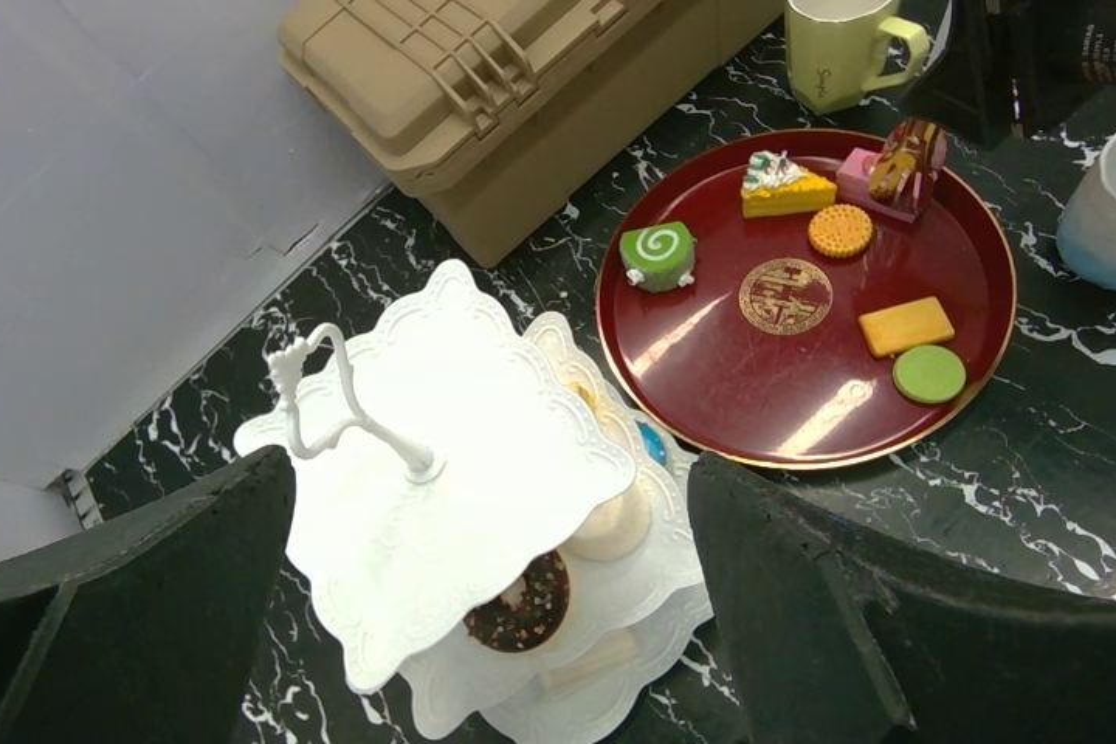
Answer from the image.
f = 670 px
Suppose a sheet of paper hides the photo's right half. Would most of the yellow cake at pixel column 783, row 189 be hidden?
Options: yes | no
yes
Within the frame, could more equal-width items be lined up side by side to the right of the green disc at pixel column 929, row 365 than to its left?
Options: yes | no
no
